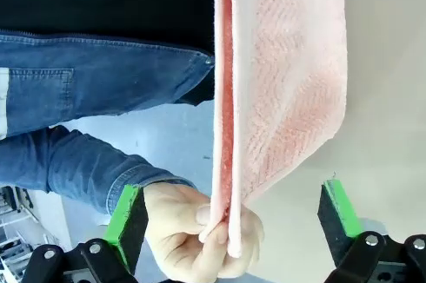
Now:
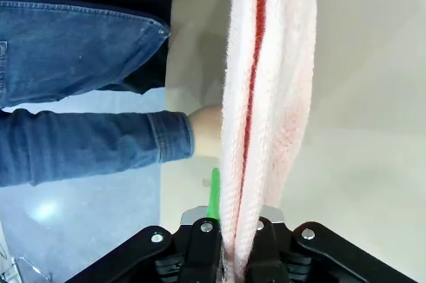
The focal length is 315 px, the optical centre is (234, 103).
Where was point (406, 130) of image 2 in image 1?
out of view
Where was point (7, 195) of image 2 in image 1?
[76, 206]
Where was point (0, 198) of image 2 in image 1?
[68, 209]
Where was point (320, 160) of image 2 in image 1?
[356, 157]
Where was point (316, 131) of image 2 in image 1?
[351, 131]
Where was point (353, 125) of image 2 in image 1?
[383, 124]
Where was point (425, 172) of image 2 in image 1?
out of view
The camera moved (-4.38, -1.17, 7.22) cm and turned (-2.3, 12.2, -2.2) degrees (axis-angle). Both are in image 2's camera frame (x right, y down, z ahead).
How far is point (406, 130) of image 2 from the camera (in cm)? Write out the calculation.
Same point in image 1: out of view, so can't triangulate
Depth by eye ≈ 44.5 cm
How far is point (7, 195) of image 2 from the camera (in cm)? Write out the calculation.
Same point in image 1: (76, 206)
Lens distortion: too large to triangulate
Depth by eye ≈ 242.5 cm
